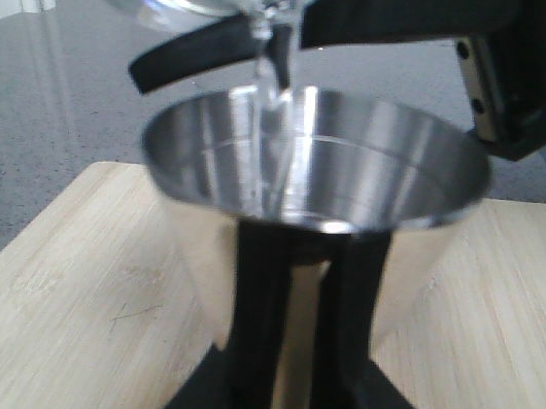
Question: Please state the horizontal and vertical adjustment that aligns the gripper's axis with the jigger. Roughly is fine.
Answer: Needs 0.00 meters to the right and 0.05 meters up to point at the jigger.

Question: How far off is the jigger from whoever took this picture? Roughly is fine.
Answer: It's about 0.05 meters away.

